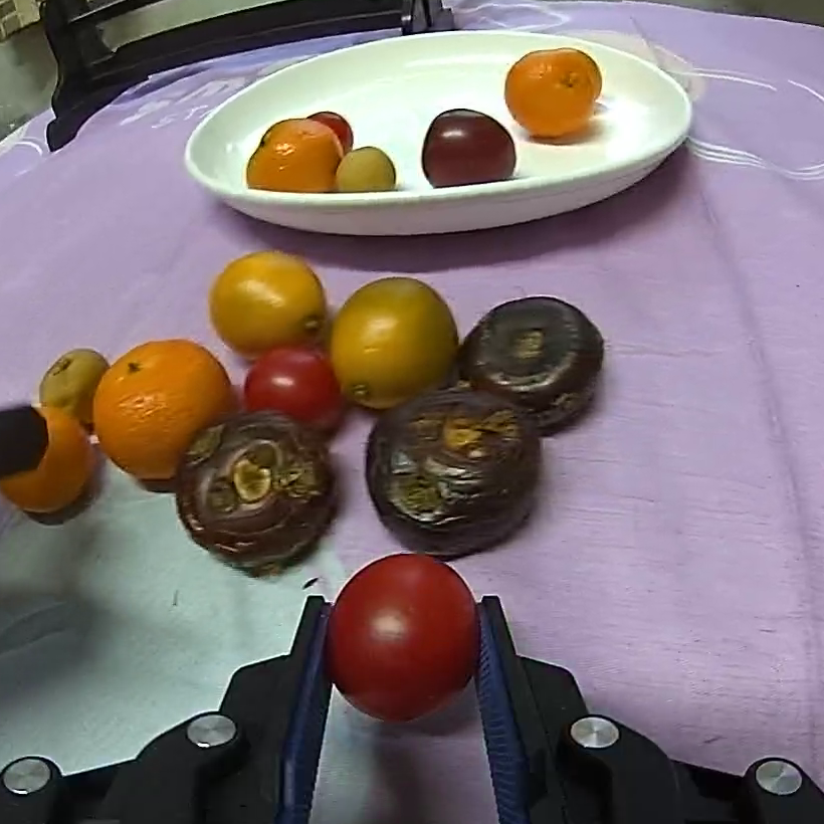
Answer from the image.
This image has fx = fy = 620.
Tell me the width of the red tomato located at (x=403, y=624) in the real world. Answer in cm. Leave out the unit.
2.7

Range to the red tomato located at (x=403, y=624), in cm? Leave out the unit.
10.4

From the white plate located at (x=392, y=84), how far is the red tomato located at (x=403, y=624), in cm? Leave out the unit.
36.2

